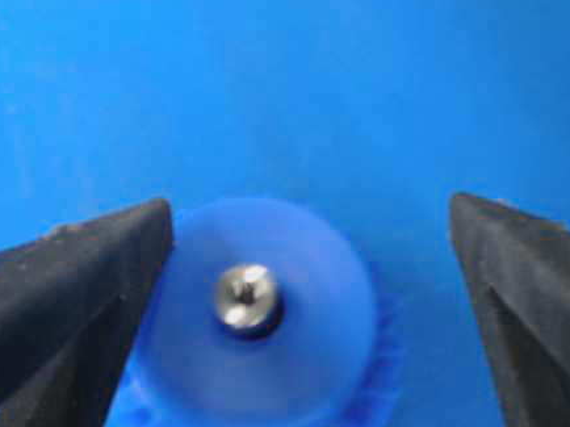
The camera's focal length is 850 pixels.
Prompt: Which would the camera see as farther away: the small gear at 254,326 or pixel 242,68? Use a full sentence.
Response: Seen from the camera, of the small gear at 254,326 and pixel 242,68 the further one is pixel 242,68.

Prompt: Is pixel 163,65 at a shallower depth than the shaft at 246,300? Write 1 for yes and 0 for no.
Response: 0

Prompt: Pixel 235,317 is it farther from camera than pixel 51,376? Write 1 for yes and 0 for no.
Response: 1

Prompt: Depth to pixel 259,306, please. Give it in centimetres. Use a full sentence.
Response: Measured from the camera, pixel 259,306 is 15.6 centimeters away.

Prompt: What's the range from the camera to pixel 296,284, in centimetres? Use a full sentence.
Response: The range from the camera to pixel 296,284 is 16.2 centimeters.

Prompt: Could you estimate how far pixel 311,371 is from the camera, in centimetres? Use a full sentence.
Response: Measured from the camera, pixel 311,371 is 15.4 centimeters away.

